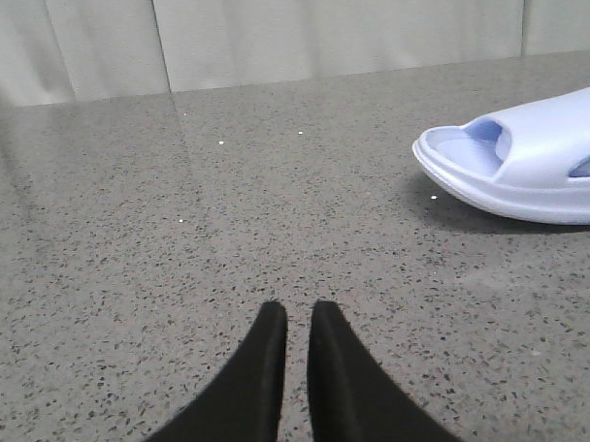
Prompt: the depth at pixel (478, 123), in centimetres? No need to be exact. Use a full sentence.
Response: The depth at pixel (478, 123) is 31 cm.

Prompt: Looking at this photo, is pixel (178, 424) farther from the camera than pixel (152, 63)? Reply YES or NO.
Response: NO

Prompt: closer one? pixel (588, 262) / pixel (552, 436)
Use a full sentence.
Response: Depth-wise, of pixel (588, 262) and pixel (552, 436), the nearer is pixel (552, 436).

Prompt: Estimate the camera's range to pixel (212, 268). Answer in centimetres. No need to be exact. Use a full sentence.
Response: From where the picture was taken, pixel (212, 268) is about 27 cm away.

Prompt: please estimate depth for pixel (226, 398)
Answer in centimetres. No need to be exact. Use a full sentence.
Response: From the look of it, pixel (226, 398) is 7 cm from the camera.

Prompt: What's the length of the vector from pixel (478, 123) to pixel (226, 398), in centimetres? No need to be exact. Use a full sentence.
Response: Between pixel (478, 123) and pixel (226, 398), the distance is 28 cm.

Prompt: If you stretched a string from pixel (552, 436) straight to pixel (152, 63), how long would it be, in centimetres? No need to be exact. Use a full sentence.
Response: Going straight from pixel (552, 436) to pixel (152, 63) covers 56 cm.

